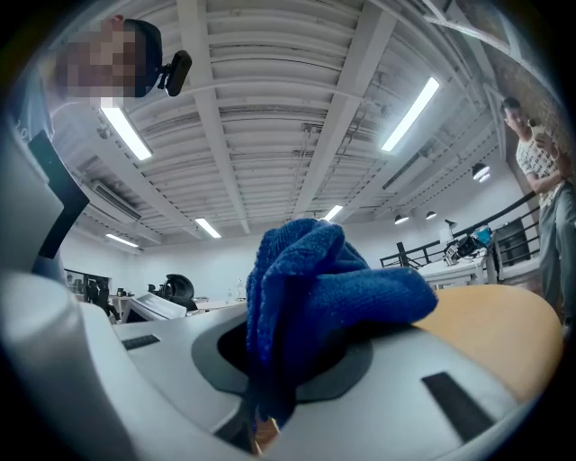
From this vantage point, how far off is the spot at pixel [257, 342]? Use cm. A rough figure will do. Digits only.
6
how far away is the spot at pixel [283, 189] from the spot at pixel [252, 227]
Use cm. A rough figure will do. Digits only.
171
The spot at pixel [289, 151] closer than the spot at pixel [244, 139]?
No.
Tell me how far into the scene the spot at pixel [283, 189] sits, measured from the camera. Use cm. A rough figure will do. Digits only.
294
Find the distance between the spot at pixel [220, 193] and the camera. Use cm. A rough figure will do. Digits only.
267
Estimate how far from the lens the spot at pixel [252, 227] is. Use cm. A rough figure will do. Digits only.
409
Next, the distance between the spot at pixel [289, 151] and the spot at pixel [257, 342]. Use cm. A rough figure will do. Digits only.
237
